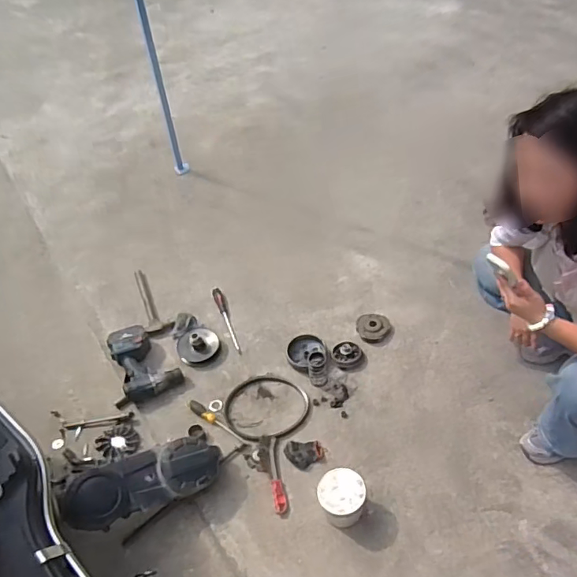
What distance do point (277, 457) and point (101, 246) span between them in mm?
1007

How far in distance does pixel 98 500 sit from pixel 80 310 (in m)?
0.782

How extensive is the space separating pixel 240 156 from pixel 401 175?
645 millimetres

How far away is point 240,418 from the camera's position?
1431 millimetres

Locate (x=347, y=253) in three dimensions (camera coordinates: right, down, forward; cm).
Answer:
(21.3, -11.7, 179.5)

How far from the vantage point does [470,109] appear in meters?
2.091

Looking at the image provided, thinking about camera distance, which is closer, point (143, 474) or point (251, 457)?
point (143, 474)

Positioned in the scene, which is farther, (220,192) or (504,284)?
(220,192)

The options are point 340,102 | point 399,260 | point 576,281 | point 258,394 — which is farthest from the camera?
point 340,102

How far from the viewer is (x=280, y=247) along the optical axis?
187.8 centimetres

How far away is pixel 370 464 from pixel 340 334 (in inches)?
17.11

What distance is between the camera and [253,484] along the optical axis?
128.5cm

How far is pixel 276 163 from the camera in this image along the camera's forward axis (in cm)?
213.4

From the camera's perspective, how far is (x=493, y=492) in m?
1.206

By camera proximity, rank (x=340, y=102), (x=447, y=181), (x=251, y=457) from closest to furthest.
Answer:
(x=251, y=457), (x=447, y=181), (x=340, y=102)

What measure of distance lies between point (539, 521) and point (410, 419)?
415mm

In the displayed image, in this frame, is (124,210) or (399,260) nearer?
(399,260)

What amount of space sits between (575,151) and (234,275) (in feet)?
3.774

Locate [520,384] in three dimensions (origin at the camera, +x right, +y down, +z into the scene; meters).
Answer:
(0.681, 0.279, 1.395)

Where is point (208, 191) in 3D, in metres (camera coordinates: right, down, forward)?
(-0.296, -0.360, 2.076)

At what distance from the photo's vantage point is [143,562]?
1.177 metres

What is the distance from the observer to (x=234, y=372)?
153.3 centimetres

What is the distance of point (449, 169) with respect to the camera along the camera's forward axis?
6.332 ft
